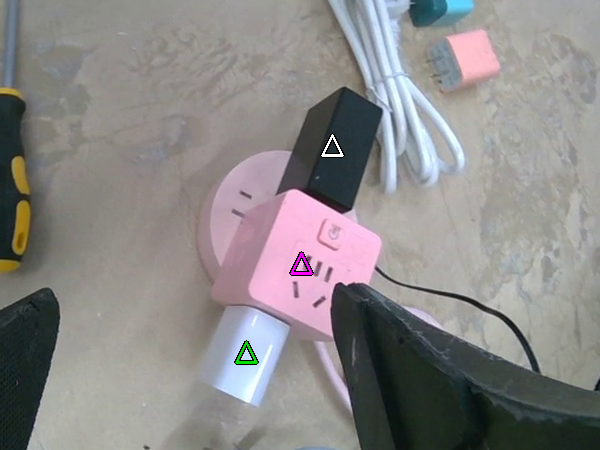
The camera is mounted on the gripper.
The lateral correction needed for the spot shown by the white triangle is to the right.
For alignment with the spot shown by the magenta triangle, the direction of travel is right.
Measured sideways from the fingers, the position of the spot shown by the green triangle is 15 millimeters right.
